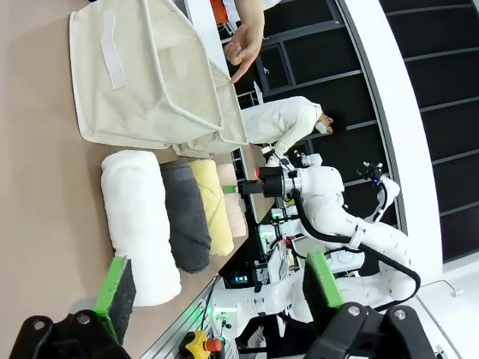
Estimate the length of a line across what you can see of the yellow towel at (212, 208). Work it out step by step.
Real size ≈ 21.9 cm
Edge pixels: (201, 160), (224, 254)
Size in the image = √((224 - 201)² + (254 - 160)²) = 97 px
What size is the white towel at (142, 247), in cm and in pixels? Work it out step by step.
Real size ≈ 20.5 cm
Edge pixels: (126, 151), (153, 304)
Size in the image = √((153 - 126)² + (304 - 151)²) = 155 px
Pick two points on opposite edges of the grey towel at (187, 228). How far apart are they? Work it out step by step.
Real size ≈ 20.4 cm
Edge pixels: (174, 161), (196, 272)
Size in the image = √((196 - 174)² + (272 - 161)²) = 113 px
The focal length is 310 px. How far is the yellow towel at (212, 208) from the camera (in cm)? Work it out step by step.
Depth = focal length · real size / size in the image = 310 · 21.9 / 97 = 70.0 cm
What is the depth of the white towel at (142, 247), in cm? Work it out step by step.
Depth = focal length · real size / size in the image = 310 · 20.5 / 155 = 41.0 cm
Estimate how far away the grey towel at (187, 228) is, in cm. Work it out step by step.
Depth = focal length · real size / size in the image = 310 · 20.4 / 113 = 56.0 cm
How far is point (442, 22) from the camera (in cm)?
305.2
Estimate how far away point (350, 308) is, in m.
0.10
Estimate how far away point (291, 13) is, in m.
3.72
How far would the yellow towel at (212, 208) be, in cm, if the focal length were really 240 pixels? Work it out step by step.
Depth = focal length · real size / size in the image = 240 · 21.9 / 97 = 54.2 cm
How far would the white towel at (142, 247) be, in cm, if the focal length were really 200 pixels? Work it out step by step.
Depth = focal length · real size / size in the image = 200 · 20.5 / 155 = 26.5 cm
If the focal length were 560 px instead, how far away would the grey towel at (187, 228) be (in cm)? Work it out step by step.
Depth = focal length · real size / size in the image = 560 · 20.4 / 113 = 101.1 cm
